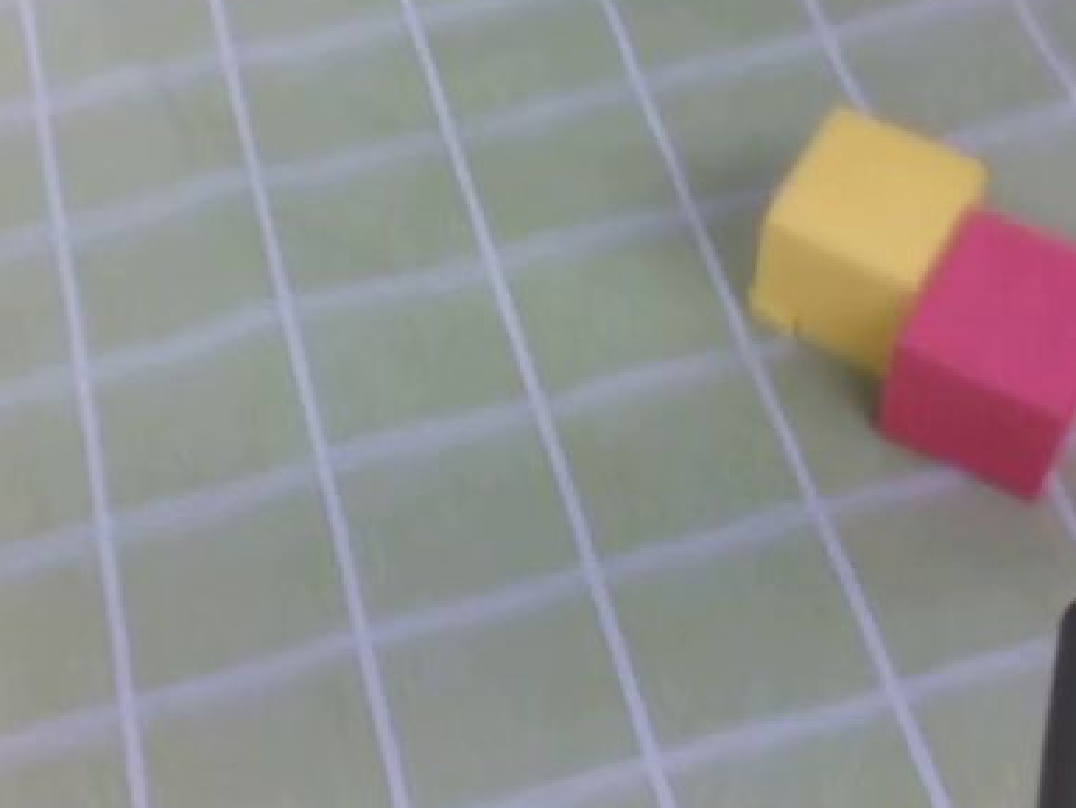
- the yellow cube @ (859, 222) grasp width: 1.4 in
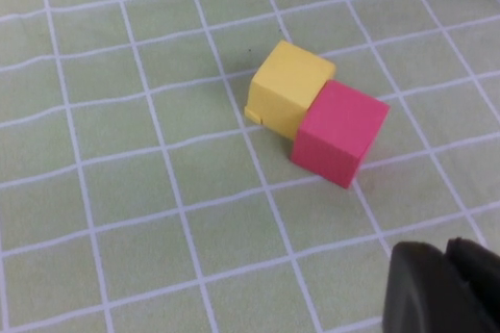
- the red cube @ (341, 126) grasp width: 1.4 in
